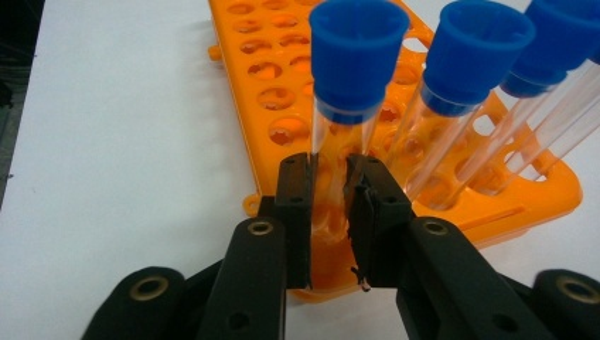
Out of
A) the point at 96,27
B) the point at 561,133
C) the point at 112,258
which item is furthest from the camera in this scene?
the point at 96,27

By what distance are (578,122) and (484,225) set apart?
0.05m

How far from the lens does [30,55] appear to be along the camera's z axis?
1081 millimetres

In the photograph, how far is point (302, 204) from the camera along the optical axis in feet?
0.25

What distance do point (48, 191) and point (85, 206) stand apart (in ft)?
0.09

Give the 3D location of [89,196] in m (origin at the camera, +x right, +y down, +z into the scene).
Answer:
(-0.118, 0.014, 0.172)

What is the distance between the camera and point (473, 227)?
11.4 centimetres

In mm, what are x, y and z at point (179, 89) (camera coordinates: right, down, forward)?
(-89, -59, 225)

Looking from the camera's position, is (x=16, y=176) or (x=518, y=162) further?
(x=16, y=176)

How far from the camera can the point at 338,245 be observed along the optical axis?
94 millimetres

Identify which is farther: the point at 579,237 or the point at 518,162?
the point at 579,237

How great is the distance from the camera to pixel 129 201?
170 mm

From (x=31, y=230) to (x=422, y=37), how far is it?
241 mm

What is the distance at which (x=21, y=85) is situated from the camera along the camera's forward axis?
1.15 metres

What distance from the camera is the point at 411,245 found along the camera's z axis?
2.75 inches

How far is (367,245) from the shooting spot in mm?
81

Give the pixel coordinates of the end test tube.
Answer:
(351, 57)

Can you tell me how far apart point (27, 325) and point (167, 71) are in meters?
0.18
